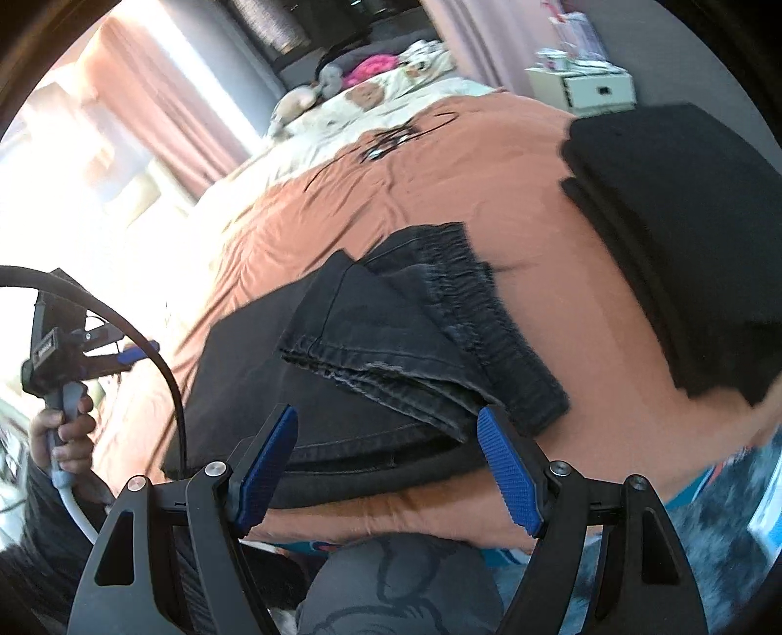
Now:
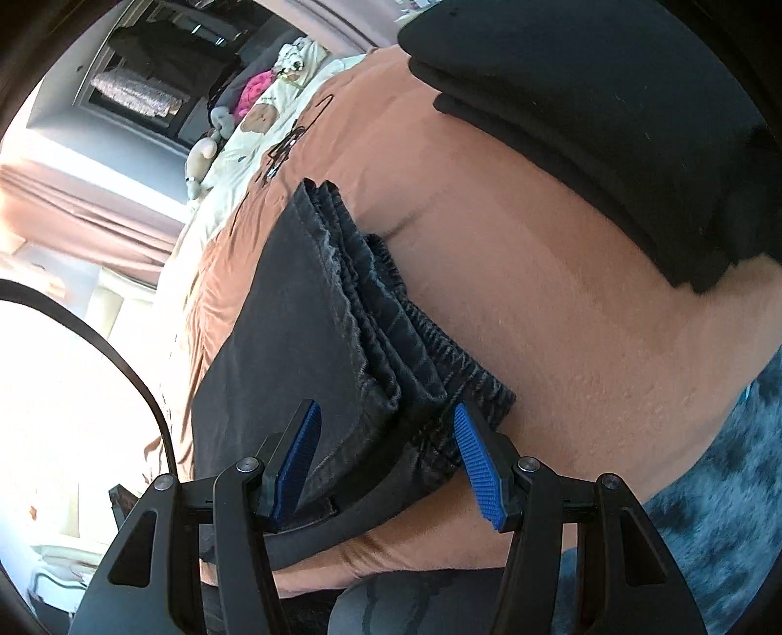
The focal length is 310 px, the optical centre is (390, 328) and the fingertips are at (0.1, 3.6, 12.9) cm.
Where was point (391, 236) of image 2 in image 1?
[498, 270]
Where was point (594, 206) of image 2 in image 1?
[647, 317]
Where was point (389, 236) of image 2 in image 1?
[496, 270]
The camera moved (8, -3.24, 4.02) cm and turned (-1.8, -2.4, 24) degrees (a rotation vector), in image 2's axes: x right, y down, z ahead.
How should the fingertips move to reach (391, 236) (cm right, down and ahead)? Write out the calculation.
Same point in image 1: (498, 270)
Lens distortion: small
Without the rotation = (498, 270) rotated by (1.8, 2.4, -24) degrees = (477, 217)
Shift in x = 477 − 391 = 86 px
Pixels from centre = 477 − 390 = 87 px
Depth = (focal length × move right − pixels from centre × move ahead) / shift = (310 × 8 − 87 × 4.02) / 86 = (2480 − 349.74) / 86 = 2130.26 / 86 = 24.8 cm
Right of the camera ≈ 0.1 cm
Down from the camera ≈ -7.6 cm
Offset = (right, down, depth) − fingertips = (0.1, -7.6, 24.8) − (0.1, 3.6, 12.9) = (0.0, -11.2, 11.9) cm
Between the fingers? no
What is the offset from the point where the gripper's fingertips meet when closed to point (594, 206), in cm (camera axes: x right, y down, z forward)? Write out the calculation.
Same point in image 1: (647, 317)
Lens distortion: too large to triangulate
Depth ≈ 14.2 cm
Right of the camera ≈ 12.0 cm
Down from the camera ≈ -7.1 cm
Offset = (right, down, depth) − fingertips = (12.0, -7.1, 14.2) − (0.1, 3.6, 12.9) = (11.9, -10.7, 1.3) cm
Between the fingers? no
